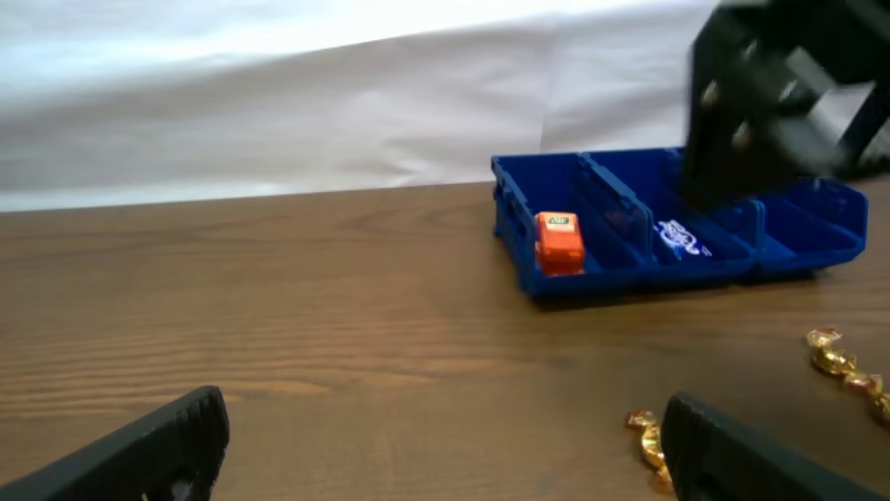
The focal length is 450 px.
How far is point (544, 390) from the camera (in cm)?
31.9
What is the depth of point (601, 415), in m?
0.299
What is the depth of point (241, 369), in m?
0.343
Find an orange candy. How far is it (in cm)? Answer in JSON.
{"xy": [556, 241], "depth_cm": 40.8}
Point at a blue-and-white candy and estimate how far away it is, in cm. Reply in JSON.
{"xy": [682, 237], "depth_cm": 44.1}
